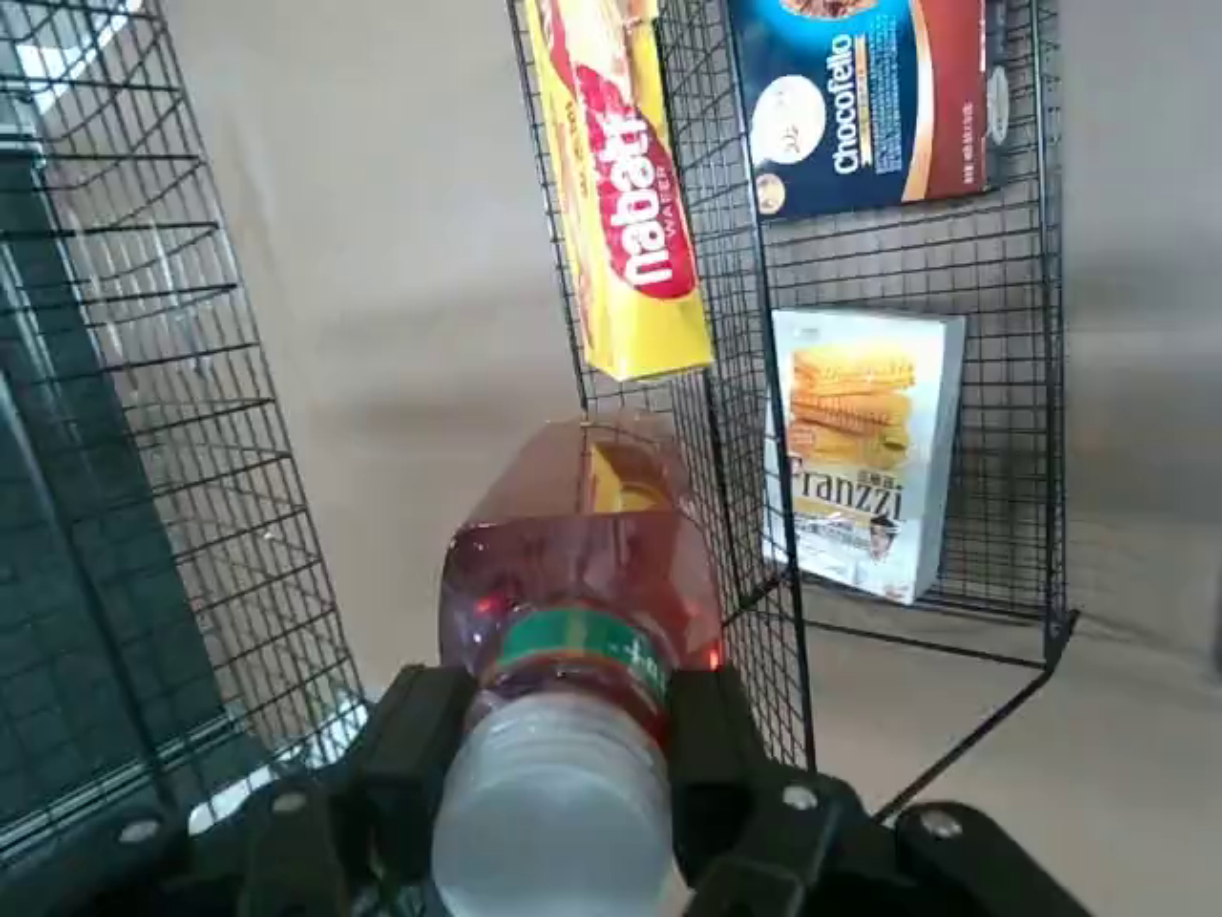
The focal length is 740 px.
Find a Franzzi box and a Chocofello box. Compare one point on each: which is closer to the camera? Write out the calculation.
Franzzi box: pixel (867, 377), depth ≈ 39.2 cm
Chocofello box: pixel (875, 96), depth ≈ 33.7 cm
Comparison: 33.7 < 39.2
Closer: Chocofello box
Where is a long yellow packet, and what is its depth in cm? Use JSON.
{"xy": [631, 253], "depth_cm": 25.9}
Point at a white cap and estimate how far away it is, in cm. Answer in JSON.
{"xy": [554, 820], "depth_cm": 10.5}
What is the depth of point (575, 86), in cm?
25.4
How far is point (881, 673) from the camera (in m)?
0.498
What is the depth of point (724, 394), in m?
0.504
